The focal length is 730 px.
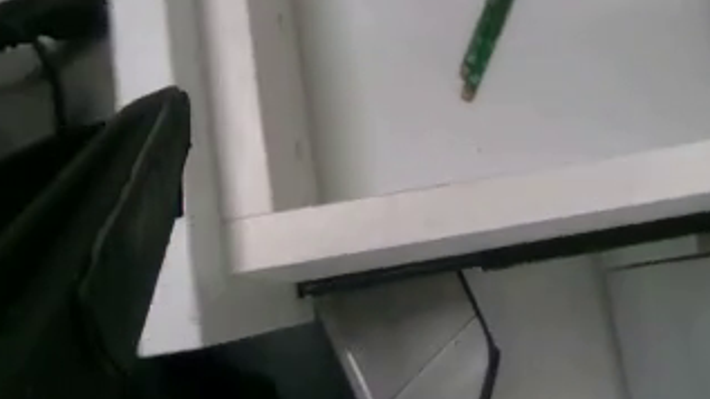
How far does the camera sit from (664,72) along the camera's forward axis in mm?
359

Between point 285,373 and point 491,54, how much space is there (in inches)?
11.27

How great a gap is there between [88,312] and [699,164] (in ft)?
0.706

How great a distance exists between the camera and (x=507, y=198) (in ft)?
0.821

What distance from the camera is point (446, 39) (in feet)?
1.248

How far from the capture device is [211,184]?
0.248 metres

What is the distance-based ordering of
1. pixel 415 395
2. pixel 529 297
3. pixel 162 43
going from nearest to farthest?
pixel 162 43
pixel 415 395
pixel 529 297

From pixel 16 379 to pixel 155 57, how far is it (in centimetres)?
16.6

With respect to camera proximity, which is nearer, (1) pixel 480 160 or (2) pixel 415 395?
(1) pixel 480 160

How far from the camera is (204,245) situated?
0.235 m

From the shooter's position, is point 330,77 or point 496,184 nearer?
point 496,184

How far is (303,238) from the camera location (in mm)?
254

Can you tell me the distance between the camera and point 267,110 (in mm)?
271

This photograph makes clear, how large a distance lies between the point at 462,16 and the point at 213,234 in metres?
0.203

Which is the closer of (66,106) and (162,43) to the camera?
(162,43)

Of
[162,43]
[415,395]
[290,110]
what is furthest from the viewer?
[415,395]

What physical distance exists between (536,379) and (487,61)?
18.41 inches

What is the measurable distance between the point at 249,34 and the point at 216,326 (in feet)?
0.334

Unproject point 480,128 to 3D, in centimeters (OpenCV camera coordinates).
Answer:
(6.5, -3.7, 37.1)

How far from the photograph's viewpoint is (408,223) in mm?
252

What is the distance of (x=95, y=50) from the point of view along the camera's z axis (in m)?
0.588

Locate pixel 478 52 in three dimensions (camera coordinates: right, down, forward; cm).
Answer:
(6.5, -7.7, 37.5)

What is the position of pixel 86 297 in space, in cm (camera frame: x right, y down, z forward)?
(-3.0, 1.1, 8.7)
